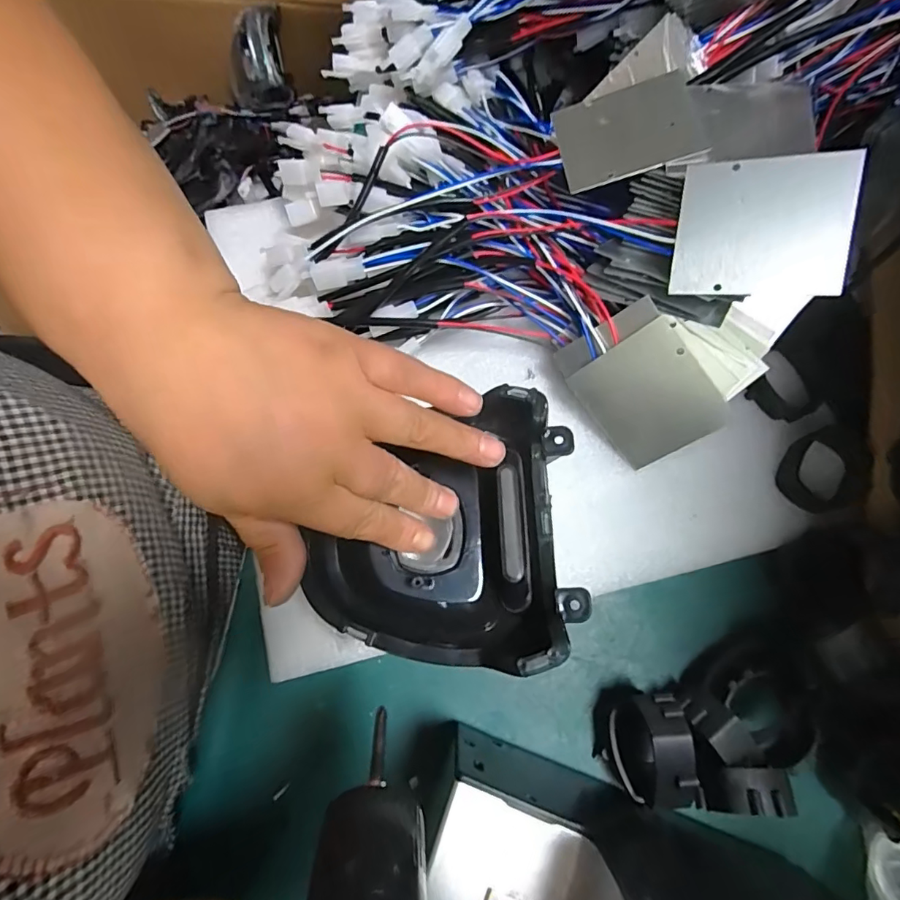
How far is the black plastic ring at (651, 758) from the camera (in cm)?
24.4
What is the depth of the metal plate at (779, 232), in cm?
23.0
